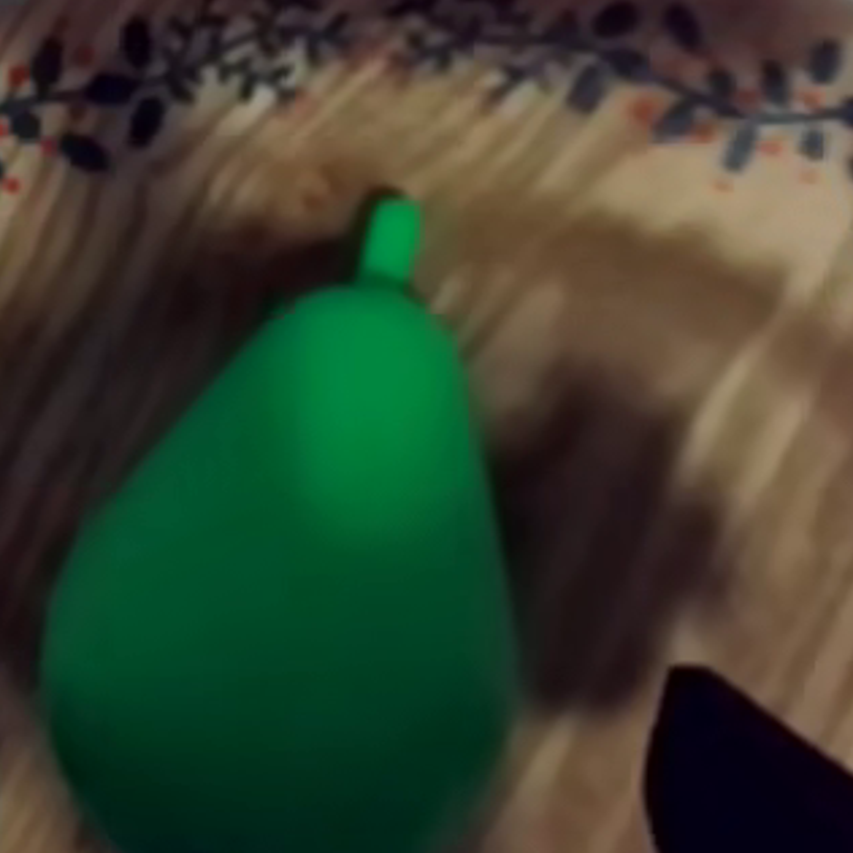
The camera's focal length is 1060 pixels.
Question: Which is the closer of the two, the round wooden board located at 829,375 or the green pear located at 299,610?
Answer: For the round wooden board located at 829,375 versus the green pear located at 299,610, closer to the camera is the green pear.

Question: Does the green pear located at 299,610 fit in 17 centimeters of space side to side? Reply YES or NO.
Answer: YES

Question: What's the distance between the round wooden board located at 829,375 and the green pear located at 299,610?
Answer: The vector from the round wooden board located at 829,375 to the green pear located at 299,610 has a length of 0.093 meters.

